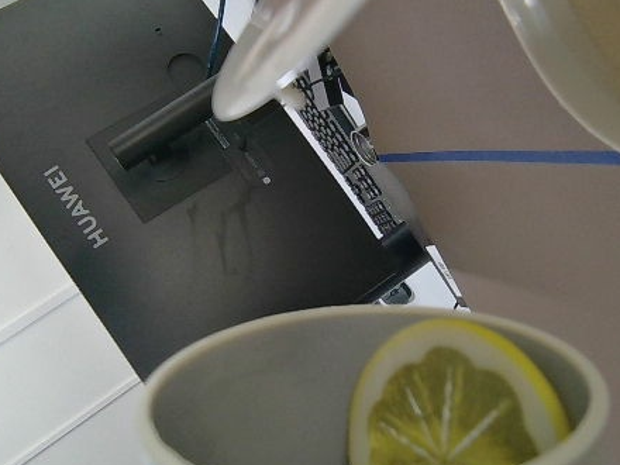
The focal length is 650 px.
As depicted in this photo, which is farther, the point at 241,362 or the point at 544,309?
the point at 544,309

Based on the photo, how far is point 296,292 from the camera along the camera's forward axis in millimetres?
748

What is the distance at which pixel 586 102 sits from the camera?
191mm

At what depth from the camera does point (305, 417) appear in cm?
14.9

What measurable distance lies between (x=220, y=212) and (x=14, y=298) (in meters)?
1.93

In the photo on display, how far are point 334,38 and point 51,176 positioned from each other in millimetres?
354

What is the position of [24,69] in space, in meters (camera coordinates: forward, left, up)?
(0.774, 0.333, 0.190)

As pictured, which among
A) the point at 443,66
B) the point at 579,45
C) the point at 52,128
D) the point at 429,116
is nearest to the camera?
the point at 579,45

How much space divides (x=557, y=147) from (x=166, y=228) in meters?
0.45

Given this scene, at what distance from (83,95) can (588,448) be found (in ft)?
2.51

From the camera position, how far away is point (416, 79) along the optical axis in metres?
0.55

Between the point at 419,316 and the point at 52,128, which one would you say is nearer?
the point at 419,316

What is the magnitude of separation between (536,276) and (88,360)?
2.23 metres

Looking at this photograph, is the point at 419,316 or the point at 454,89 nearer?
the point at 419,316

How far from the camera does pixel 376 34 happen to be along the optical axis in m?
0.56

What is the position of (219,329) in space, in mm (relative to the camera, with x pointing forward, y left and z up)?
(724, 101, -108)

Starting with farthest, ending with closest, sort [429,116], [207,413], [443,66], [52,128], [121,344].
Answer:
[52,128] → [121,344] → [429,116] → [443,66] → [207,413]

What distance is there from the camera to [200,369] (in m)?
0.14

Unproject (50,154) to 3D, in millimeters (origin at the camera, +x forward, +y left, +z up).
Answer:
(748, 295, 88)

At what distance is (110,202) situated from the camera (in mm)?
740

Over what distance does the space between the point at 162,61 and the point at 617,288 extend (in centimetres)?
57.3

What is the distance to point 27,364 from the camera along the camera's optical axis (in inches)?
95.37

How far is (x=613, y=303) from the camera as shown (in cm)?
49.0
